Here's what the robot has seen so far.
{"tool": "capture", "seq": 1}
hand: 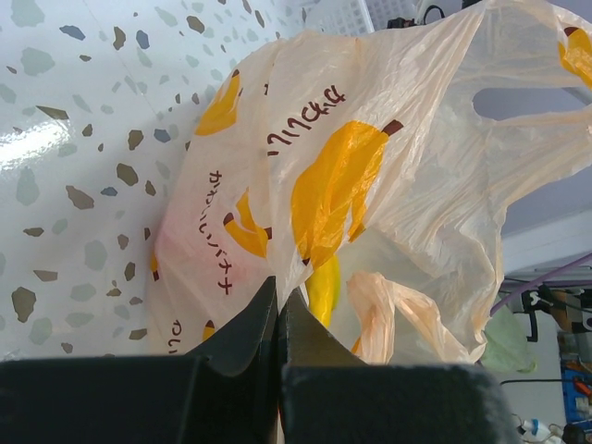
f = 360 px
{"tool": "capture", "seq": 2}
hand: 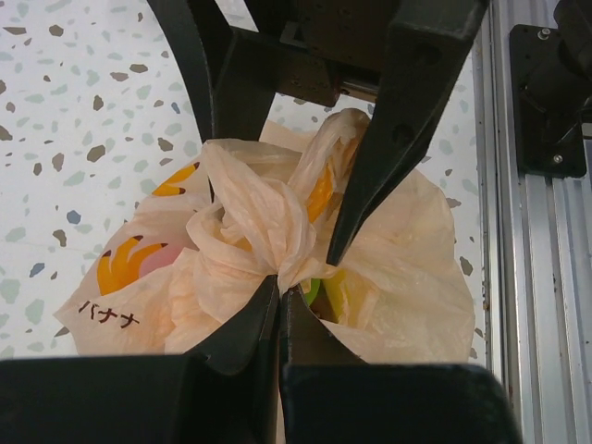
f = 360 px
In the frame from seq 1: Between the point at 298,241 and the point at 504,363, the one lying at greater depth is the point at 504,363.
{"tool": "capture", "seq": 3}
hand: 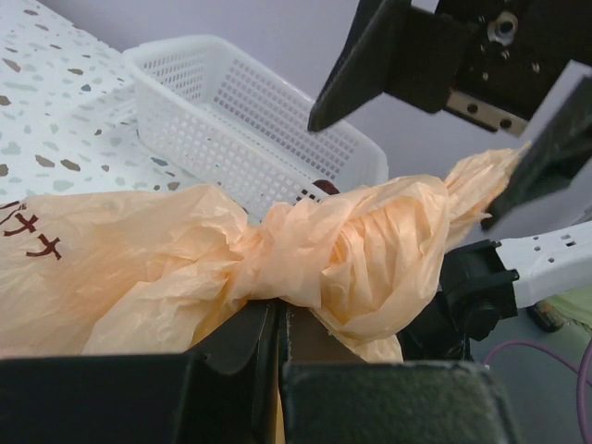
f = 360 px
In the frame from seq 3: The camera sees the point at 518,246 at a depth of 39.1 cm.
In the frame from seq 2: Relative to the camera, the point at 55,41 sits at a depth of 41.1 cm.
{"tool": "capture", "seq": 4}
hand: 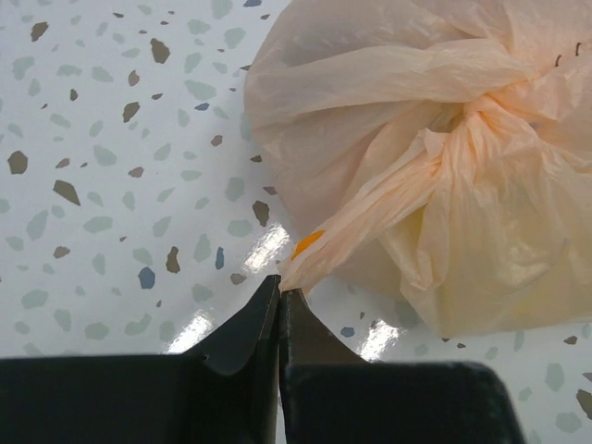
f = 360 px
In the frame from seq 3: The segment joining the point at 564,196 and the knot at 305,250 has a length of 72.0 cm.
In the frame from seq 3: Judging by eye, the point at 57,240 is 10.8 cm from the camera.
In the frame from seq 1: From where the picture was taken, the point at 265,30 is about 44.1 cm away.
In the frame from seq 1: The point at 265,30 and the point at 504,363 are 108.8 cm apart.
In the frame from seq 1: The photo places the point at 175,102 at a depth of 32.0 cm.
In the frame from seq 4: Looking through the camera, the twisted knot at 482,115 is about 15.7 cm away.
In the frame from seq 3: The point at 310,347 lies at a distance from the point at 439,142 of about 62.5 cm.
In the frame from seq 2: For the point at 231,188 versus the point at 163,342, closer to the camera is the point at 231,188.
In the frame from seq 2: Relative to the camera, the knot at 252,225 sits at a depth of 13.9 cm.
